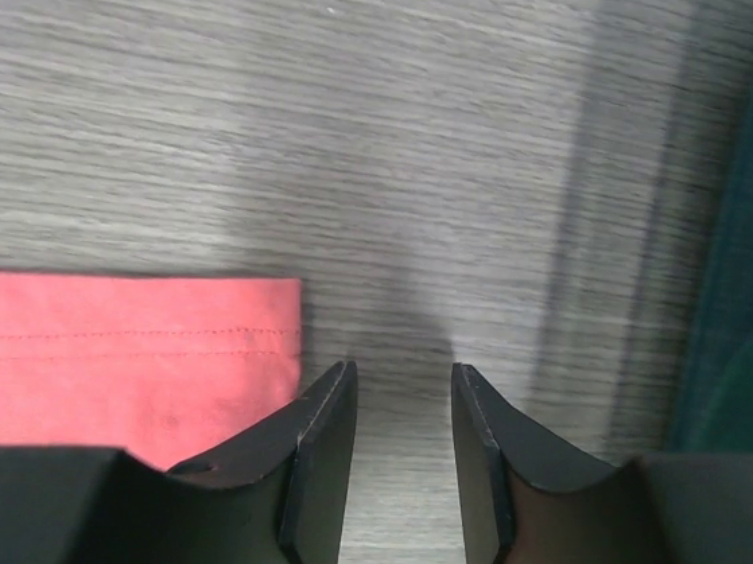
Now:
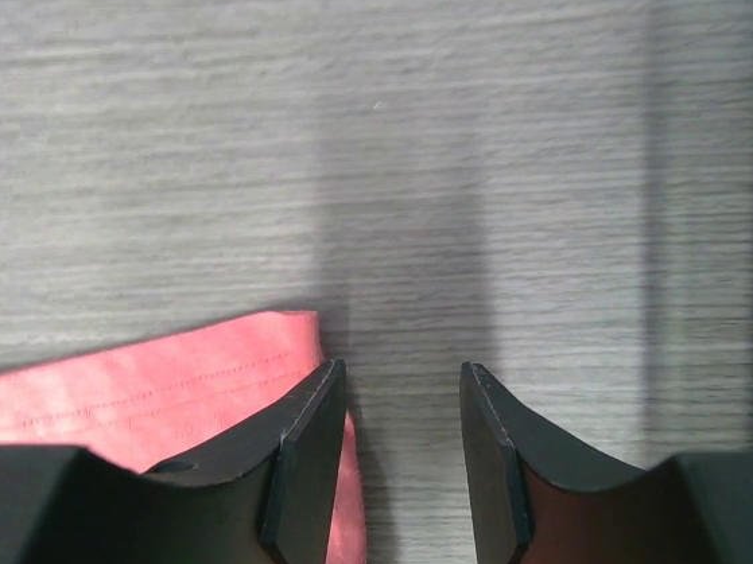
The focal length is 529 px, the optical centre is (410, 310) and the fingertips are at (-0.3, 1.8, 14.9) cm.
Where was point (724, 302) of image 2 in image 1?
[614, 279]
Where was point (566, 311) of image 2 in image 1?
[484, 265]
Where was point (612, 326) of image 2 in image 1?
[520, 286]
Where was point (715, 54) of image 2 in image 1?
[646, 54]
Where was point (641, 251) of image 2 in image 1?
[558, 219]
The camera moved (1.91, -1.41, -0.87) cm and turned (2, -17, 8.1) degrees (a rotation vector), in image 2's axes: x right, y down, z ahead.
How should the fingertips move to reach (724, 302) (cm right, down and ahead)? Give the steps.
In image 1: (614, 279)
Lens distortion: small
Without the rotation = (614, 279) rotated by (-2, 17, -8.1) degrees = (816, 248)
Parallax in x = 816 − 724 = 92 px
Pixels from centre = 816 − 410 = 406 px
Depth = (focal length × move right − pixels from centre × move ahead) / parallax = (529 × 1.91 − 406 × (-0.87)) / 92 = (1010.39 − (-353.22)) / 92 = 1363.61 / 92 = 14.8 cm
Right of the camera = (x − centre x) × depth / focal length = (724 − 410) × 14.8 / 529 = 8.8 cm
Down from the camera = (y − centre y) × depth / focal length = (302 − 310) × 14.8 / 529 = -0.2 cm
Offset = (right, down, depth) − fingertips = (8.8, -0.2, 14.8) − (-0.3, 1.8, 14.9) = (9.1, -2.0, -0.1) cm
Between the fingers? no
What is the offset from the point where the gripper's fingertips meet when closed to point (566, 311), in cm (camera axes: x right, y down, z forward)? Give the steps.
In image 1: (484, 265)
Lens distortion: small
Without the rotation = (484, 265) rotated by (-2, 17, -8.1) degrees = (649, 258)
Parallax in x = 649 − 566 = 83 px
Pixels from centre = 649 − 410 = 239 px
Depth = (focal length × move right − pixels from centre × move ahead) / parallax = (529 × 1.91 − 239 × (-0.87)) / 83 = (1010.39 − (-207.93)) / 83 = 1218.32 / 83 = 14.7 cm
Right of the camera = (x − centre x) × depth / focal length = (566 − 410) × 14.7 / 529 = 4.3 cm
Down from the camera = (y − centre y) × depth / focal length = (311 − 310) × 14.7 / 529 = 0.0 cm
Offset = (right, down, depth) − fingertips = (4.3, 0.0, 14.7) − (-0.3, 1.8, 14.9) = (4.6, -1.8, -0.2) cm
Between the fingers? maybe
